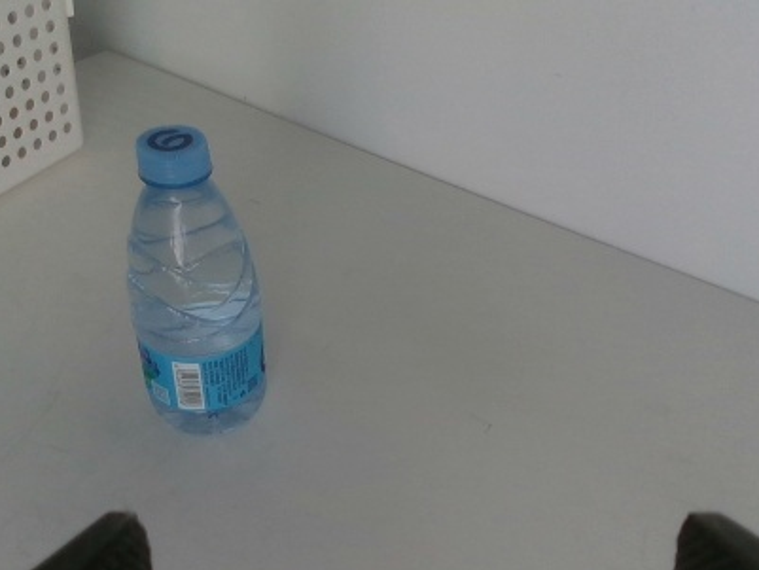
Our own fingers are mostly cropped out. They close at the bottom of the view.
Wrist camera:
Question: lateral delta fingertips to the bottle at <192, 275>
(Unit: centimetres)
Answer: Left 9.3 cm.

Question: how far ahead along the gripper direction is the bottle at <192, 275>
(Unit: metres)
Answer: 0.290 m.

